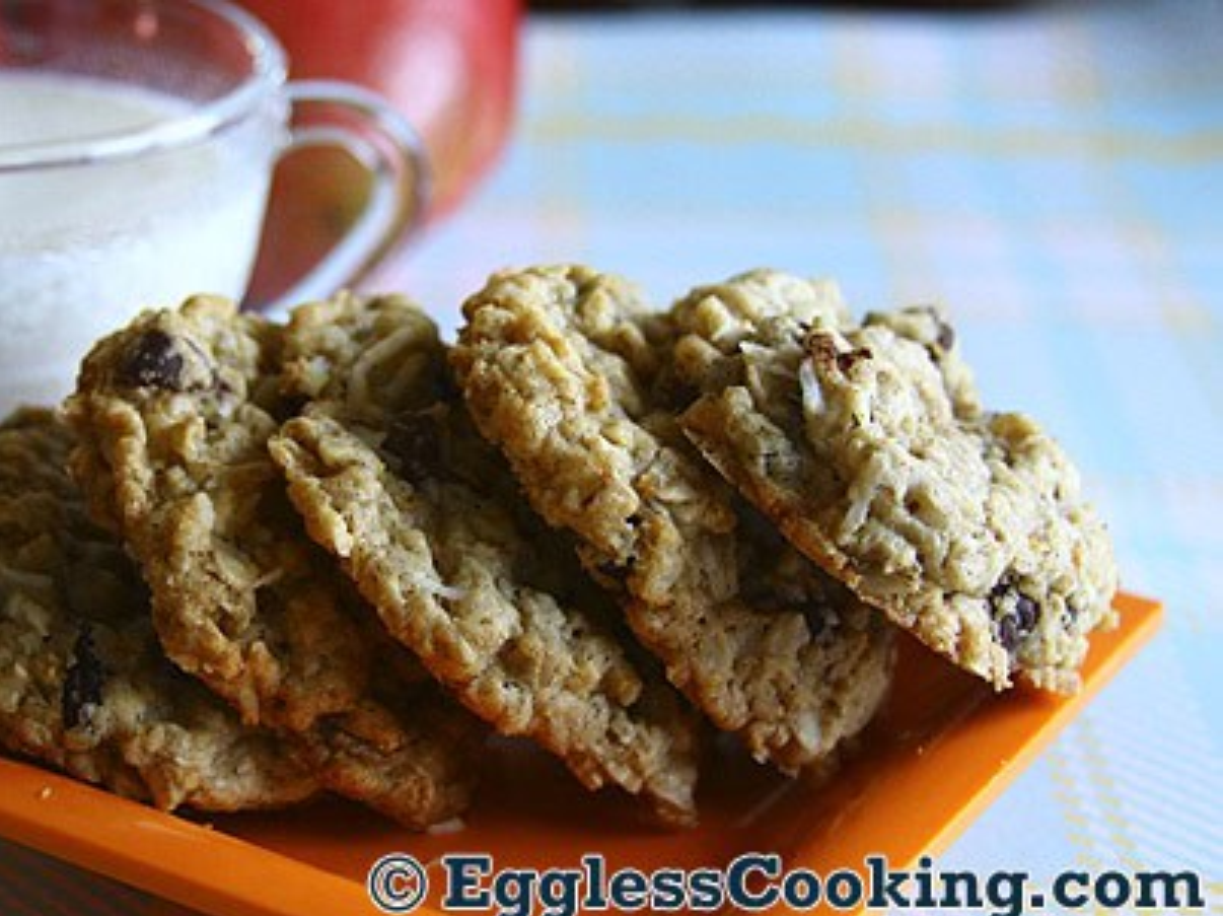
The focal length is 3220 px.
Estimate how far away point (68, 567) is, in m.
0.348
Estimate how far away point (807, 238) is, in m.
0.562
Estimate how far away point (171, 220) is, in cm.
41.4
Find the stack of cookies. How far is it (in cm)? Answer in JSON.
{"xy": [479, 543], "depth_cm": 33.4}
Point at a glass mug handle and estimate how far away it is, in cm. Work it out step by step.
Position in the image: (384, 171)
Edges: (348, 284), (366, 89)
Size in the image = √((366 - 348)² + (284 - 89)²) = 196 px
Actual size ≈ 2.9 cm
Depth = focal length × actual size / size in the image = 3220 × 2.9 / 196 = 47.6 cm
